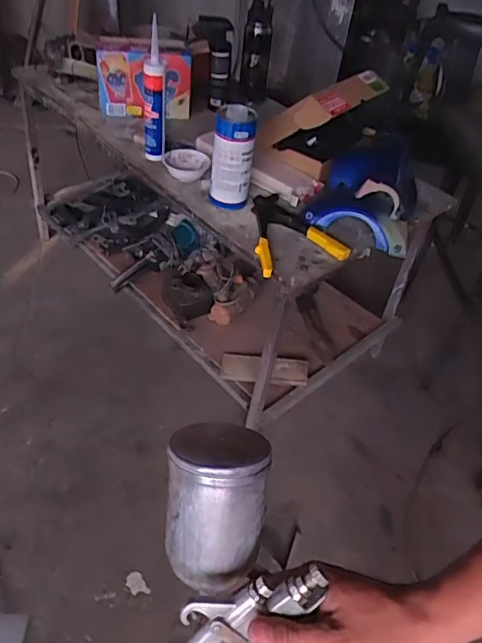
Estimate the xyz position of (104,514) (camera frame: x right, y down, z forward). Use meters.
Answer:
(-0.320, 0.454, 1.282)

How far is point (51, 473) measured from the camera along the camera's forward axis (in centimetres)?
136.1

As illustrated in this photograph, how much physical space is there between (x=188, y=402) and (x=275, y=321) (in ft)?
1.163

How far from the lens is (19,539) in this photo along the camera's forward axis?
123.1cm

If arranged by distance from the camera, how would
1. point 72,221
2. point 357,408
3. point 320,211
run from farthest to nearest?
1. point 72,221
2. point 357,408
3. point 320,211

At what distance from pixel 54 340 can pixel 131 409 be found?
314 mm

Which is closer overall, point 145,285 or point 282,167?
point 282,167

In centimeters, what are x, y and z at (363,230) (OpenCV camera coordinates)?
(26.7, -19.8, 118.1)

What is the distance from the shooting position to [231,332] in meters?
1.516

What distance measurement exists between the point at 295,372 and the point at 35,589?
2.551 feet

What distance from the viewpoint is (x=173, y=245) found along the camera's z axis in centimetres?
166.3

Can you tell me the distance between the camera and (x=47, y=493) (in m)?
1.345

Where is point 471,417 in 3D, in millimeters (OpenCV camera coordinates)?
(701, 291, 1650)

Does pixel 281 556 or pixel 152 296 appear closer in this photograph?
pixel 281 556

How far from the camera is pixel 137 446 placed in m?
1.419

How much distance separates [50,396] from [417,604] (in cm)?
134.1

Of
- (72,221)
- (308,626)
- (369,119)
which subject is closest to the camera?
(308,626)

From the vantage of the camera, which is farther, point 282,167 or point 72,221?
point 72,221

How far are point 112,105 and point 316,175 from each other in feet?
1.925

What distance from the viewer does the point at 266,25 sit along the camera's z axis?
1.428 metres

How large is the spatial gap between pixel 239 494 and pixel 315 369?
3.569 ft

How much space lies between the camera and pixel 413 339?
5.424 ft

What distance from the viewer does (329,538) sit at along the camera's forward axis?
1301mm
